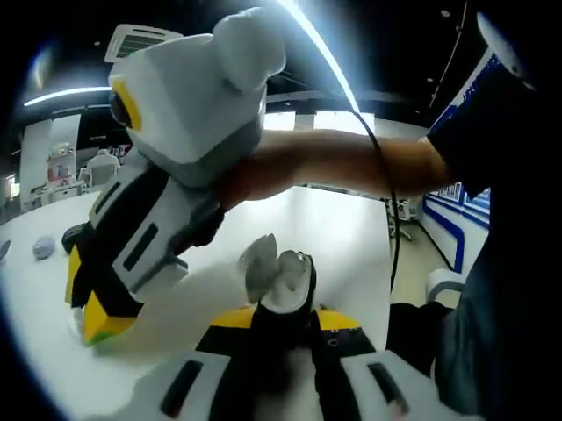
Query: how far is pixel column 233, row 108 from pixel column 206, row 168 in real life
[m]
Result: 0.027
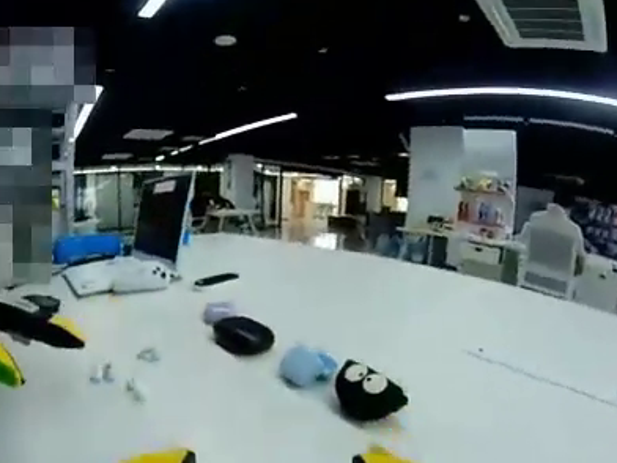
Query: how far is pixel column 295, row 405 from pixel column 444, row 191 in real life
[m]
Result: 5.239
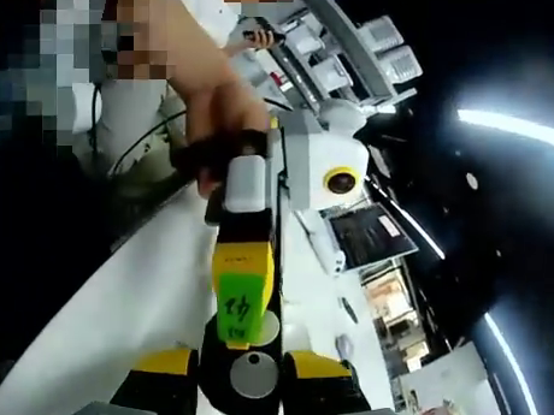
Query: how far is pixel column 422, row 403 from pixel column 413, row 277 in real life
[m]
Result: 3.068
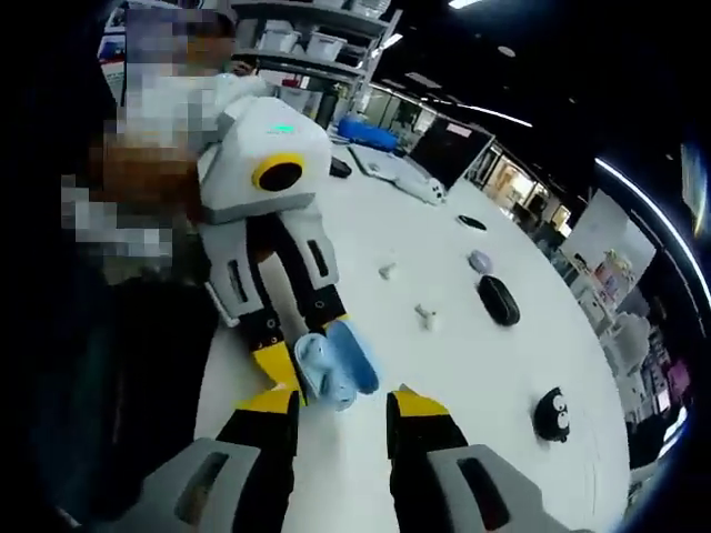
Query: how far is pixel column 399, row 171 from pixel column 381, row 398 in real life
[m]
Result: 0.621
